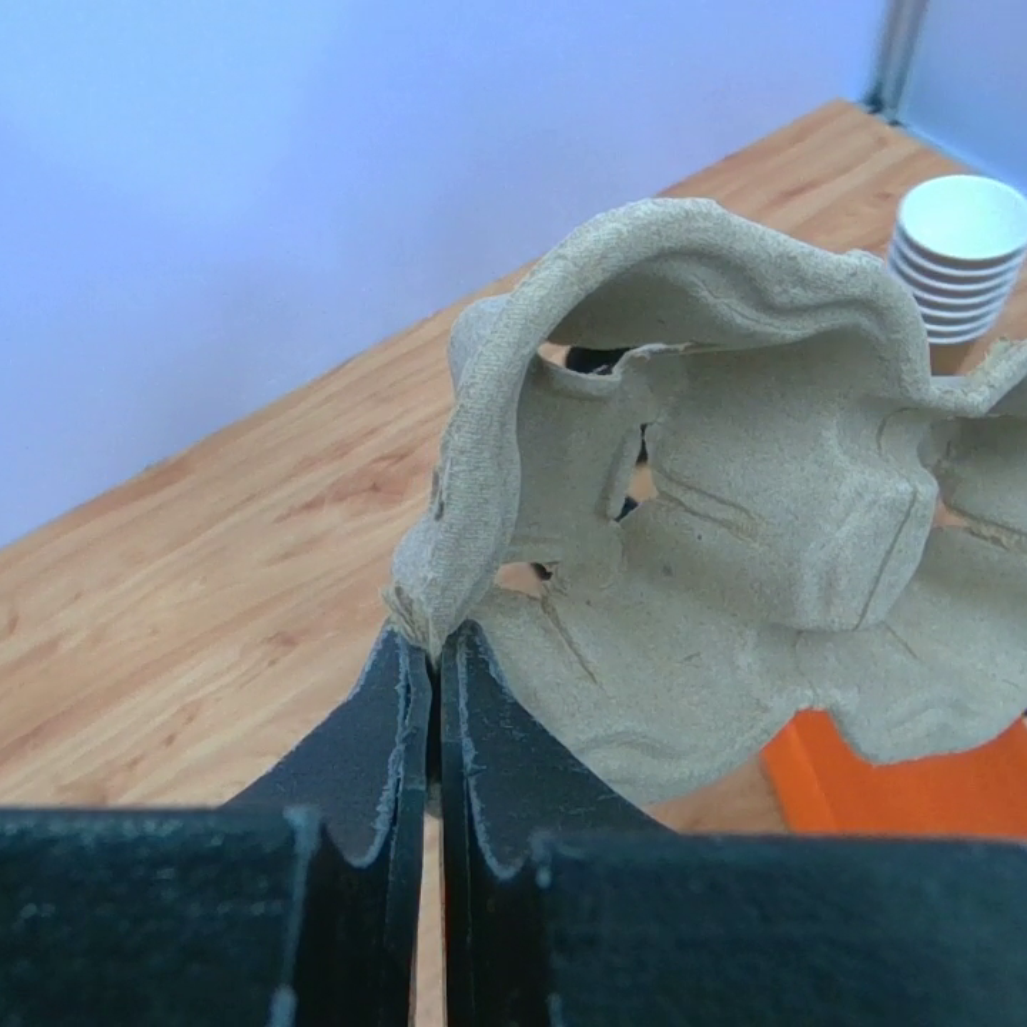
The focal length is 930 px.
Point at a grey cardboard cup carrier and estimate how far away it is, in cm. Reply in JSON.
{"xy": [875, 551], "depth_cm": 15.8}
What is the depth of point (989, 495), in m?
0.172
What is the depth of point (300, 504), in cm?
81.7
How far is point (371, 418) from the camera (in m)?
0.859
